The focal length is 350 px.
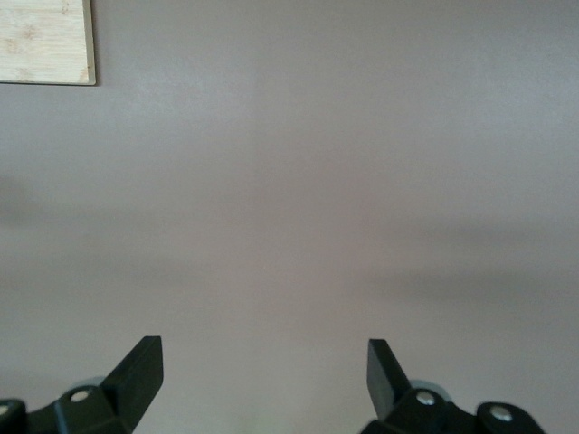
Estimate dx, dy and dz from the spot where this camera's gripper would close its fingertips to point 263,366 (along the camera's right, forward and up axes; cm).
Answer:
(-3.7, 42.5, -19.0)

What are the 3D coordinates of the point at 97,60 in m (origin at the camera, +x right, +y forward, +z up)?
(-0.282, 0.502, 0.229)

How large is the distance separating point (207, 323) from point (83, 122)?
36.7 centimetres

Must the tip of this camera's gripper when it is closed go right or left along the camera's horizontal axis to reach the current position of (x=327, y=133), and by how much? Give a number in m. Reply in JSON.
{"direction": "right", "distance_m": 0.062}

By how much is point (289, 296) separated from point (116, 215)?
0.302m

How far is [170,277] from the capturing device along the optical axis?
0.567m

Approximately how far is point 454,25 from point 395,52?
81mm

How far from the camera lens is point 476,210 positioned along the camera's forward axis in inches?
19.88

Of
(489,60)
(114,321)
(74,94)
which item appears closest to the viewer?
(489,60)

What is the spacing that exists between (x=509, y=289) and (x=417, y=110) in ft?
0.998

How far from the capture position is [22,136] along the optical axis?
0.536 m

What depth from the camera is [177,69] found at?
0.496 m

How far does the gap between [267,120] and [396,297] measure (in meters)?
0.332

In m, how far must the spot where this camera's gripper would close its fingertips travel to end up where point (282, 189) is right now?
0.372

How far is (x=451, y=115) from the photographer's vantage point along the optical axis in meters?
0.480

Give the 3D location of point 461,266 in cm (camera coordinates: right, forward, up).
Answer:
(25.6, 52.4, -7.2)

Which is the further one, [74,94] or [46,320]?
[46,320]

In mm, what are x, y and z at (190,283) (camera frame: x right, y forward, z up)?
(-164, 566, -105)

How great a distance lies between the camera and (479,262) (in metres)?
0.521

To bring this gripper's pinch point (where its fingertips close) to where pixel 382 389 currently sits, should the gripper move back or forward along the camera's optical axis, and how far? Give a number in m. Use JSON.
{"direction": "back", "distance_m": 0.039}

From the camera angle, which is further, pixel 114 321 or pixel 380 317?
pixel 114 321

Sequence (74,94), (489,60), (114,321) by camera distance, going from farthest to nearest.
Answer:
1. (114,321)
2. (74,94)
3. (489,60)

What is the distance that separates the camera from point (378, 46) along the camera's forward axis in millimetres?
469

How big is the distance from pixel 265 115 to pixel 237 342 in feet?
1.205

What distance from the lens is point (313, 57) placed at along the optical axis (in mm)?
478

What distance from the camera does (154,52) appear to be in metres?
0.494

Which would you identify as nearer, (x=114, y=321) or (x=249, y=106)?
(x=249, y=106)
